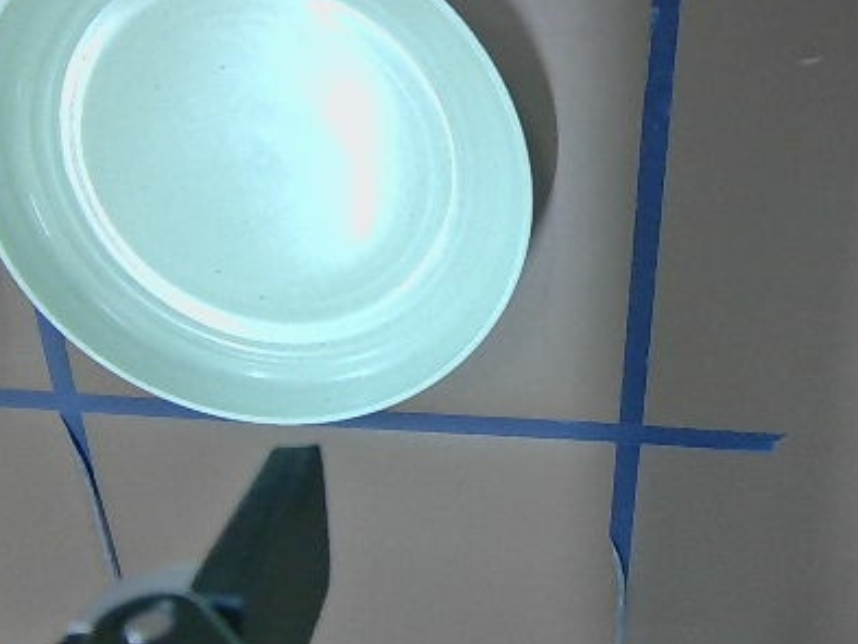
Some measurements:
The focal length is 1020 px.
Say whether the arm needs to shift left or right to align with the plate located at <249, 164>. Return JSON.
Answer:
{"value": "left"}
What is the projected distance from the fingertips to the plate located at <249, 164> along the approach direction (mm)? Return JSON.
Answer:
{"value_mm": 213}
